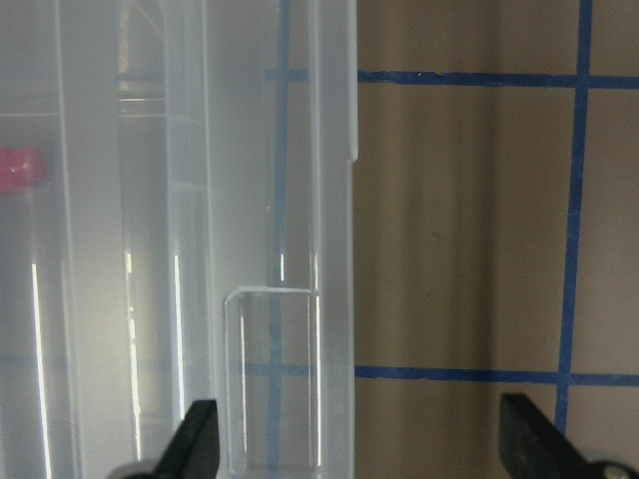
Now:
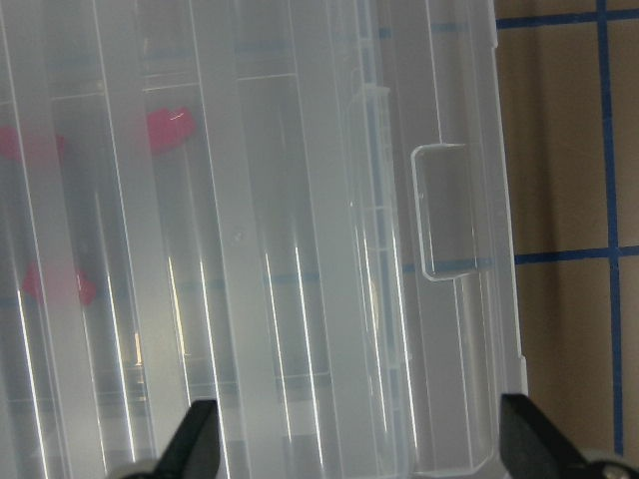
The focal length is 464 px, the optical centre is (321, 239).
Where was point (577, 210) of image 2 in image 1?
[523, 322]
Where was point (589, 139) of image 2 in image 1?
[548, 235]
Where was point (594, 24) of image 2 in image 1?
[571, 91]
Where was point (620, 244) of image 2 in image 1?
[573, 370]
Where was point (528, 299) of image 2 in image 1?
[450, 425]
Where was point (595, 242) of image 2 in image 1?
[542, 365]
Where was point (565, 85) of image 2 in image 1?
[525, 164]
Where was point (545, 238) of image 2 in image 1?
[480, 351]
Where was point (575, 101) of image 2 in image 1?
[536, 186]
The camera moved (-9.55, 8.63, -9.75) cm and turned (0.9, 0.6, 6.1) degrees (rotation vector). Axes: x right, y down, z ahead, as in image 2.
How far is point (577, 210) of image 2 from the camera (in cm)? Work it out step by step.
Same point in image 1: (523, 322)
Lens distortion: small
With the camera's turn undone = (523, 322) rotated by (-0.9, -0.6, -6.1) degrees = (526, 307)
Parallax in y = 307 - 210 = 97 px
Pixels from centre = 307 - 239 = 68 px
Depth = (focal length * move down - pixels from centre * move ahead) / parallax = (464 * 8.63 - 68 * (-9.75)) / 97 = (4004.32 - (-663)) / 97 = 4667.32 / 97 = 48.1 cm
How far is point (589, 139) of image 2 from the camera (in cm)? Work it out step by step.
Same point in image 1: (548, 235)
Lens distortion: small
With the camera's turn undone = (548, 235) rotated by (-0.9, -0.6, -6.1) degrees = (541, 219)
Parallax in y = 219 - 139 = 80 px
Pixels from centre = 219 - 239 = -20 px
Depth = (focal length * move down - pixels from centre * move ahead) / parallax = (464 * 8.63 - (-20) * (-9.75)) / 80 = (4004.32 - 195) / 80 = 3809.32 / 80 = 47.6 cm
